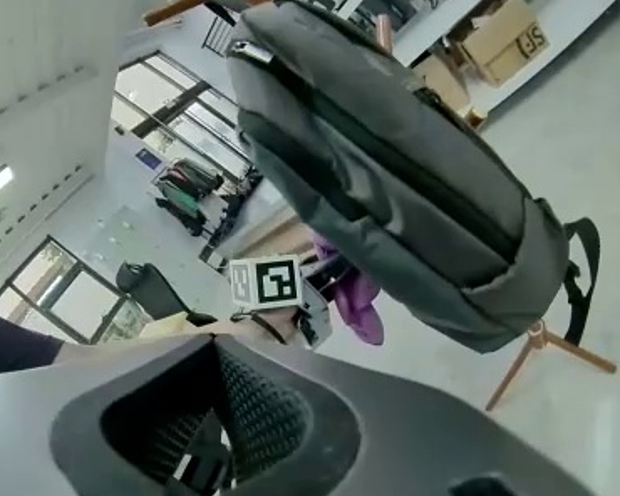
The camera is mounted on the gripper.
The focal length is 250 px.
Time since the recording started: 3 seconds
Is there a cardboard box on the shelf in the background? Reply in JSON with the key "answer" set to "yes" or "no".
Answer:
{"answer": "yes"}
How far apart are pixel (x=367, y=10) and the point @ (x=364, y=295) in real space, point to point? Roughly is fine.
Answer:
About 6 feet.
Does the point @ (x=364, y=295) lie beyond 2.9 feet of the camera? Reply YES or NO.
Answer:
NO.
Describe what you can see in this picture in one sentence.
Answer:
A dark grey backpack hangs on a wooden stand in a bright room, with a white cube bearing a black marker, something purple, a rack of clothes and windows behind it.
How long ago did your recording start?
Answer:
The recording started 3 seconds ago.
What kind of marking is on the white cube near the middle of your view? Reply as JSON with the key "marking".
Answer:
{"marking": "black and white square fiducial marker"}
